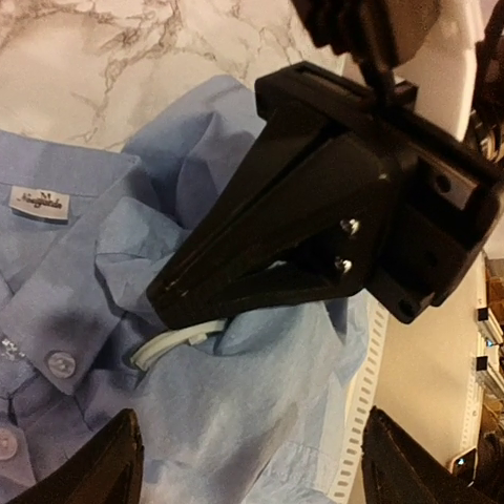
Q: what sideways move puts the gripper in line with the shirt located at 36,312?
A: 9.4 cm to the left.
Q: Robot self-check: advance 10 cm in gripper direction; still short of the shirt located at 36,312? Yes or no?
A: No.
